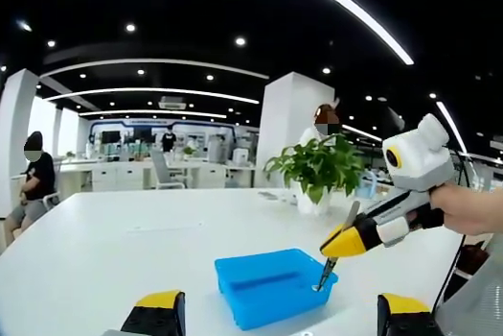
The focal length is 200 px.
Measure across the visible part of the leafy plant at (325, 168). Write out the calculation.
Actual size ≈ 32.5 cm
Endpoints: (284, 179), (360, 159)
Apparent size = √((360 - 284)² + (179 - 159)²) = 79 px
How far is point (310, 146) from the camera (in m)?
0.777
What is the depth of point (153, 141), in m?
4.341
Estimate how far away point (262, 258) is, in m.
0.349
